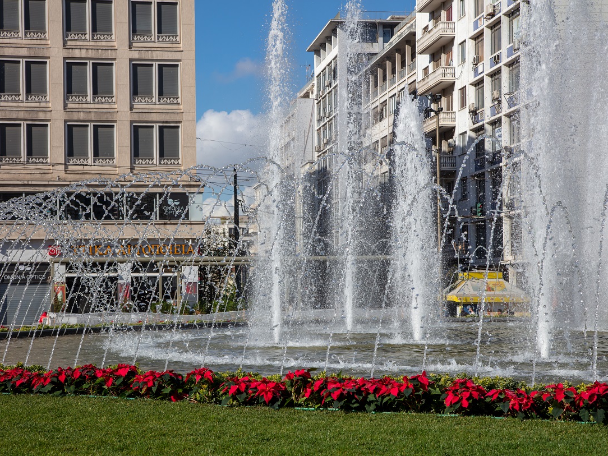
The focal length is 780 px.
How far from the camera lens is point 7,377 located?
33.0 feet

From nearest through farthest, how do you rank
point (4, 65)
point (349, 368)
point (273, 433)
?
point (273, 433) < point (349, 368) < point (4, 65)

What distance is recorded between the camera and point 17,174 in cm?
3590

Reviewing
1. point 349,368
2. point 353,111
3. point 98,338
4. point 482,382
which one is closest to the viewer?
point 482,382

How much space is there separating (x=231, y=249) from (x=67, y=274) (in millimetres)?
7699

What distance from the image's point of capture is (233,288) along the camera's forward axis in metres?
32.9

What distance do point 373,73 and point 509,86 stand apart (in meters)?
22.0

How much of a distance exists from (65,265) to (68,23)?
11.3 m

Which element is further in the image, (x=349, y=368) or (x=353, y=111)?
(x=353, y=111)

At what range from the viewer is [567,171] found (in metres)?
26.2

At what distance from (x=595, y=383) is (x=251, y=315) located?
1501 centimetres

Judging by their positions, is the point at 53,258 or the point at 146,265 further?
the point at 146,265

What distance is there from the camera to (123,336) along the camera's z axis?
19678mm

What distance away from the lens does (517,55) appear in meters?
40.9

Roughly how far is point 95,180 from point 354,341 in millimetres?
9658

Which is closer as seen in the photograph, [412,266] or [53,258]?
[412,266]

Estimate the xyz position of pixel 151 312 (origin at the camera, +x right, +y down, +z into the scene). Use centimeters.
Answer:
(-531, 293, 2742)

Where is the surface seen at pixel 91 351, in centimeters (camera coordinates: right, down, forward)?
(-441, 256, 1633)

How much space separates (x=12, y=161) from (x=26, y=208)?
39.3 feet

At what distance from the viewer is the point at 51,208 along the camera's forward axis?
34849 mm

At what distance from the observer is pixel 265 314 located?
2078cm

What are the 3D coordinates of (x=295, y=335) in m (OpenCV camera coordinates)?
(-0.19, 2.50, 18.21)

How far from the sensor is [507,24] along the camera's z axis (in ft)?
142
